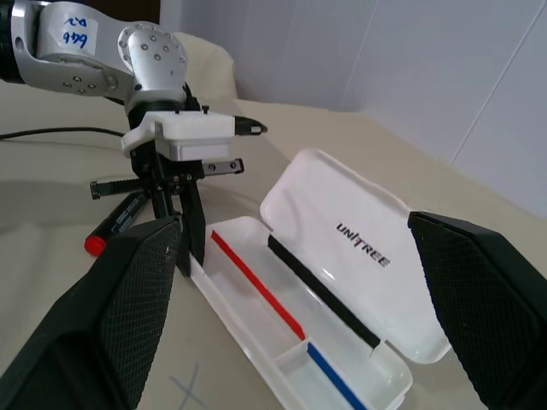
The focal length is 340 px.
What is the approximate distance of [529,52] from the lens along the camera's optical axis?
1.948 feet

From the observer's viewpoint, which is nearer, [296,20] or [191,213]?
[191,213]

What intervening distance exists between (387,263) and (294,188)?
0.113 meters

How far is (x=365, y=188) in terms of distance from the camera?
0.290 metres

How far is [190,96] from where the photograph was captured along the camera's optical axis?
28.6 centimetres

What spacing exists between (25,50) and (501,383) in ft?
1.022

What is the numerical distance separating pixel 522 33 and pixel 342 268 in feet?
2.028

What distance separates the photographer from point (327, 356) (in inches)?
9.74

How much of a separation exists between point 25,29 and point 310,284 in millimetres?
292

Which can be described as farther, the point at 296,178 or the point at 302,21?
the point at 302,21

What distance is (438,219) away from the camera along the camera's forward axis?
90mm

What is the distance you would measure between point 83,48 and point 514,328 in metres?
0.289

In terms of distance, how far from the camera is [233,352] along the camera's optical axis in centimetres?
23.6

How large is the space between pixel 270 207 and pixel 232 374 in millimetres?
161

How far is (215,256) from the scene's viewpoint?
1.040 ft

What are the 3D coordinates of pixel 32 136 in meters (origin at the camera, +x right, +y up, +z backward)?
(-0.284, 0.082, -0.401)

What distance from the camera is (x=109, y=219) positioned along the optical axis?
0.303 meters

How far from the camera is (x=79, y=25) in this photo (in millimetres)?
241

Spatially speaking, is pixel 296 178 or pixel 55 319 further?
pixel 296 178

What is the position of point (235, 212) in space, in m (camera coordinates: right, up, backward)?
(-0.037, -0.009, -0.383)

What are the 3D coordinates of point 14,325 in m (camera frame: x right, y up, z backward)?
(-0.164, -0.078, -0.215)

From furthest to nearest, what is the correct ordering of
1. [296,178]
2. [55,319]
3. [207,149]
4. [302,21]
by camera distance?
[302,21], [296,178], [207,149], [55,319]

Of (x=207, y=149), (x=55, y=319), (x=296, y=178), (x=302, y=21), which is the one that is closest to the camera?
(x=55, y=319)
